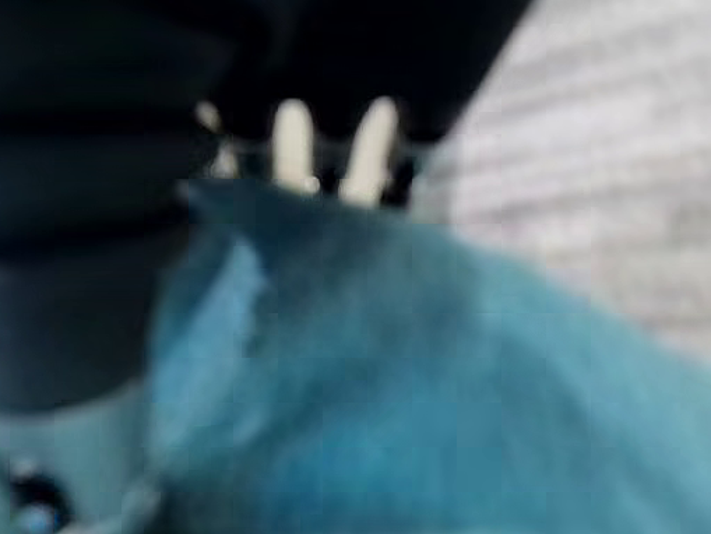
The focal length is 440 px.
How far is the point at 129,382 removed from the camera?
0.280ft

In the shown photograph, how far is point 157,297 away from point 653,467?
0.106 metres

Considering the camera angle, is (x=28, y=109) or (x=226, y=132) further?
(x=226, y=132)

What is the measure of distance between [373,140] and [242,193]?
0.098 ft

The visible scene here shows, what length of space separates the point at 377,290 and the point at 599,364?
55mm

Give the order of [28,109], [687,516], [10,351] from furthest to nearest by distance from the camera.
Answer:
1. [687,516]
2. [10,351]
3. [28,109]

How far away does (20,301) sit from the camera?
0.197 ft

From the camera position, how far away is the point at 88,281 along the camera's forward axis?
63 millimetres

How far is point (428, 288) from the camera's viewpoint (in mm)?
97

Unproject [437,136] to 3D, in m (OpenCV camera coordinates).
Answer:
(0.015, -0.024, 0.092)

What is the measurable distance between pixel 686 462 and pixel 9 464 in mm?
139

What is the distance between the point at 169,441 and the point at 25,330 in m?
0.039

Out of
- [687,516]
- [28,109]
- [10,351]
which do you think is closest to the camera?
[28,109]

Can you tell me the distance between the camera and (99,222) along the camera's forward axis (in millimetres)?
58

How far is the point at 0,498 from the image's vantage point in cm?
7.5

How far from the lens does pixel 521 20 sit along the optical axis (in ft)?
0.248

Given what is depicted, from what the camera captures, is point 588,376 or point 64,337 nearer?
point 64,337

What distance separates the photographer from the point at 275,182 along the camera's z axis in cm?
9.4

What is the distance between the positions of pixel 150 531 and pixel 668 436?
0.366 ft

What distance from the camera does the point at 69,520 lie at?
80 mm

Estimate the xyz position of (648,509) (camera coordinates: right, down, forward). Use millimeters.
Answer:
(59, 50, 97)

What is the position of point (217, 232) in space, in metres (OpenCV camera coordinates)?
(-0.028, -0.007, 0.091)

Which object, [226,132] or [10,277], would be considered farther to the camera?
[226,132]
